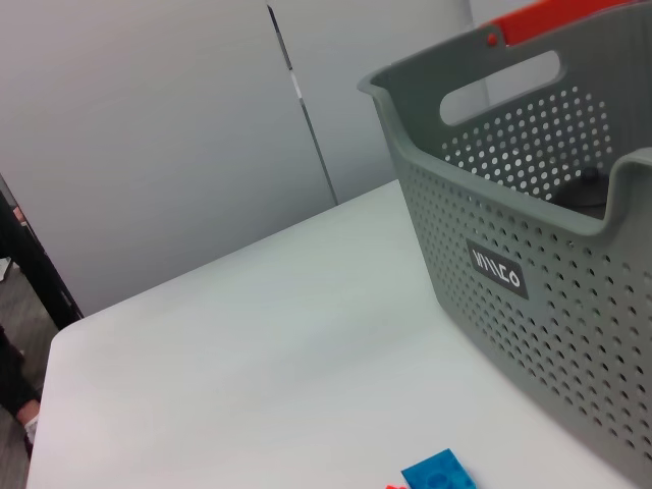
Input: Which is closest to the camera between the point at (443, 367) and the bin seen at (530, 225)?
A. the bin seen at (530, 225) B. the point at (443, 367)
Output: A
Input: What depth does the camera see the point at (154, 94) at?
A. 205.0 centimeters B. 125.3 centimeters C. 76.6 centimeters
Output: C
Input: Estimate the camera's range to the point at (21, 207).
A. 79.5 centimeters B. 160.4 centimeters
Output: A
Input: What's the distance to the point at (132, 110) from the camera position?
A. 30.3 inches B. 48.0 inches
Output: A
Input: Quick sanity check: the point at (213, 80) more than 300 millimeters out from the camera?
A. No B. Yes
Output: B
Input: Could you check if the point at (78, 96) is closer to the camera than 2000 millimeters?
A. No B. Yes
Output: B
